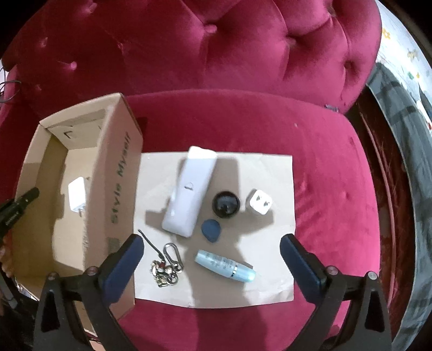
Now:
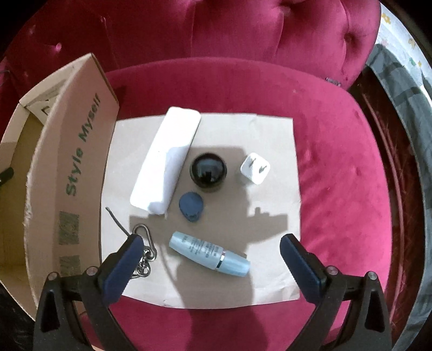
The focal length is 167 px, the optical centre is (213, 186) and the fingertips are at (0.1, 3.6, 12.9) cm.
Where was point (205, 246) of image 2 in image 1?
[223, 260]
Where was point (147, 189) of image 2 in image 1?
[177, 216]
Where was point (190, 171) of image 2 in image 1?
[212, 205]
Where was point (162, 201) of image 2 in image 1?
[189, 226]
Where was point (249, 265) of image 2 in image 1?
[255, 274]
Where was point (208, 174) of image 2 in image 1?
[225, 207]
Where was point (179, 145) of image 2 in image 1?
[201, 182]
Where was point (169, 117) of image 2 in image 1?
[191, 156]
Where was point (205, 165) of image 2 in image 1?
[223, 200]
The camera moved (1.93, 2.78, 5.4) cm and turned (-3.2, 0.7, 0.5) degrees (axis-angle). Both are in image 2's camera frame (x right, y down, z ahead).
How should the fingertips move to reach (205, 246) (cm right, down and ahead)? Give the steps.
Same point in image 1: (223, 260)
Lens distortion: too large to triangulate
Estimated depth ≈ 16.1 cm
Right of the camera ≈ -0.7 cm
Down from the camera ≈ 6.1 cm
From the fingertips = (right, down, depth) - fingertips = (-0.7, 6.1, 16.1) - (0.1, 3.6, 12.9) = (-0.8, 2.5, 3.2) cm
Would closing now pinch that exact spot? no
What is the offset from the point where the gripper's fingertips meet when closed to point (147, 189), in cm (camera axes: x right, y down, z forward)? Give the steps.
Same point in image 1: (177, 216)
Lens distortion: too large to triangulate
Estimated depth ≈ 17.1 cm
Right of the camera ≈ -7.1 cm
Down from the camera ≈ 0.3 cm
From the fingertips = (right, down, depth) - fingertips = (-7.1, 0.3, 17.1) - (0.1, 3.6, 12.9) = (-7.2, -3.3, 4.2) cm
Would closing now pinch that exact spot? no
